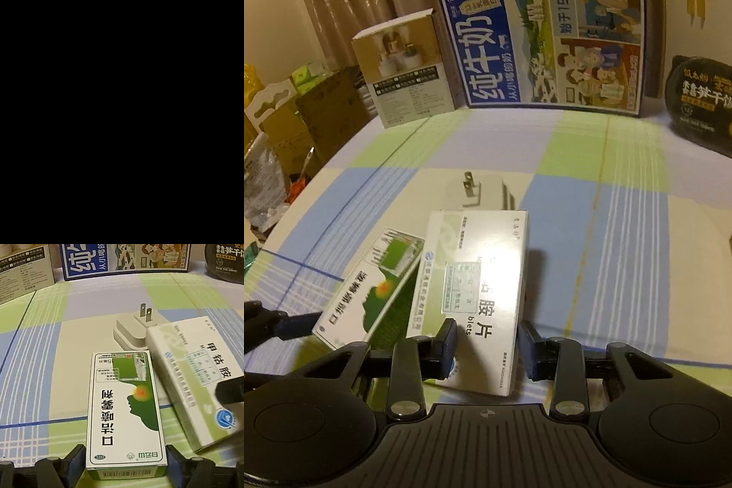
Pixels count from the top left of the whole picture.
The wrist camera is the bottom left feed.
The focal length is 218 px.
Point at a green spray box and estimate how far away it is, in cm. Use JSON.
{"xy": [125, 412], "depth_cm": 15.7}
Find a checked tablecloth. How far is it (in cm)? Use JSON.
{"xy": [19, 374], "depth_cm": 23.2}
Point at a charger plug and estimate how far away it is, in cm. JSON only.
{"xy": [133, 333], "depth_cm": 22.9}
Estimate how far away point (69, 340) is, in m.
0.27
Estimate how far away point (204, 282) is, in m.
0.40
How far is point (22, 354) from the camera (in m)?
0.25
